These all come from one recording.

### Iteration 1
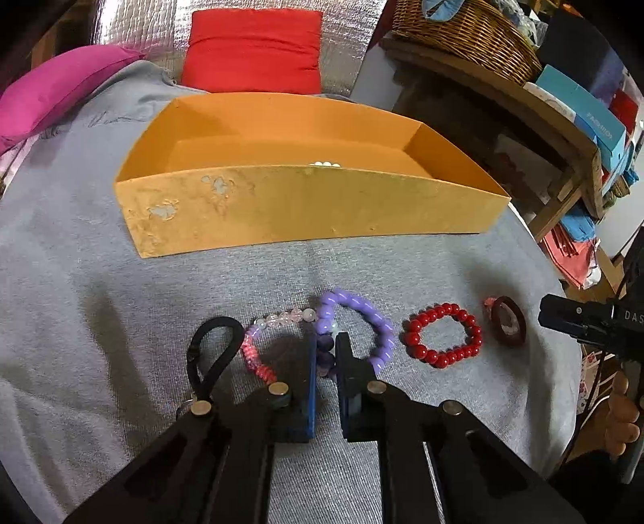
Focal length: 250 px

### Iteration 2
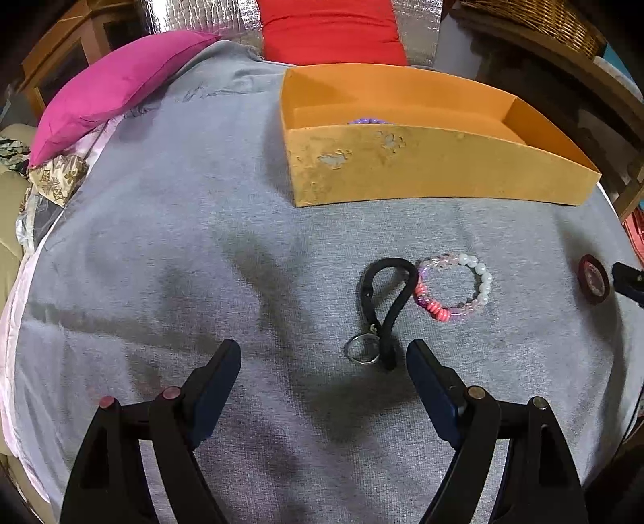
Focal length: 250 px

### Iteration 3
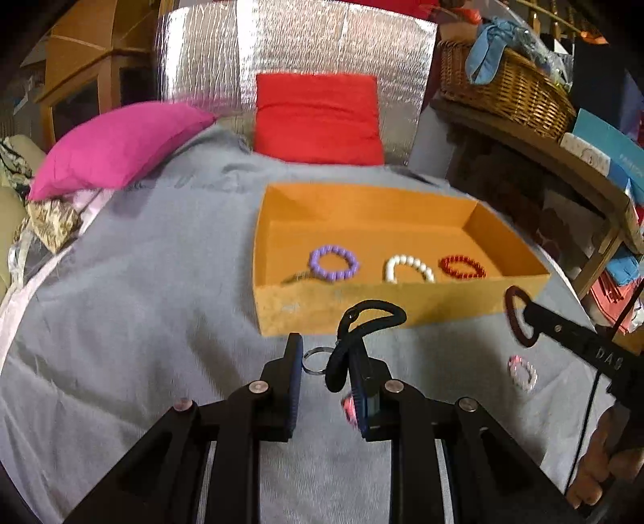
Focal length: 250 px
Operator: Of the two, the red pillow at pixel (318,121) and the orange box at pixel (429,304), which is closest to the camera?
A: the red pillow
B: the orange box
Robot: B
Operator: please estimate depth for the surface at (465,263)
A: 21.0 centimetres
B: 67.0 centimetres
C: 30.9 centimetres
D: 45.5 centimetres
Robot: C
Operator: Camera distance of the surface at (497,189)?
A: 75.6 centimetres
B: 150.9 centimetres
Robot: A
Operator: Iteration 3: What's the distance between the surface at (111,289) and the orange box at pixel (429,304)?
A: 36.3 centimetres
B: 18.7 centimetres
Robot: A
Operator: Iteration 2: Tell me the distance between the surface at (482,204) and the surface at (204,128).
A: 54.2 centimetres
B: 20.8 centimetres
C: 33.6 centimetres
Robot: C
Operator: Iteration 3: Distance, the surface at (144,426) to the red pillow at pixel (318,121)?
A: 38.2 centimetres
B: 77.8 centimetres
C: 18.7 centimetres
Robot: B
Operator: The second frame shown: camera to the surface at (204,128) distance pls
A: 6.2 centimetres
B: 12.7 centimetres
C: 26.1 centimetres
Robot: C
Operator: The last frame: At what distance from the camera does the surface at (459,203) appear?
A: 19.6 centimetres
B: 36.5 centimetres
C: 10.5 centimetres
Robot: B
